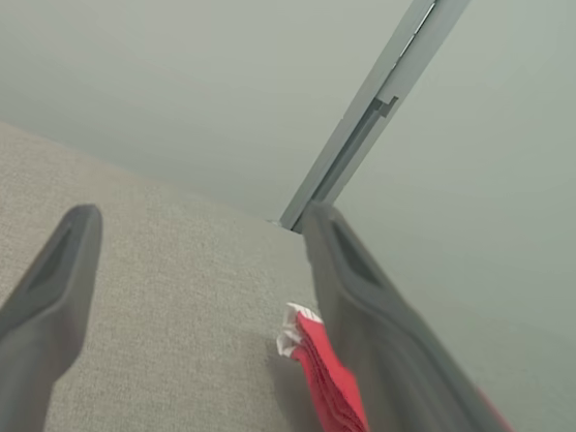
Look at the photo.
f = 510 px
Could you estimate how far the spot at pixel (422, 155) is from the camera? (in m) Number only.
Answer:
0.849
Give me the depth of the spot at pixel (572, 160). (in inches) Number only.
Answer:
35.8
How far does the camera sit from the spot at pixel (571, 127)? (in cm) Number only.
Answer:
87.7
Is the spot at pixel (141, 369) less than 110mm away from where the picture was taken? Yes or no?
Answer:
No
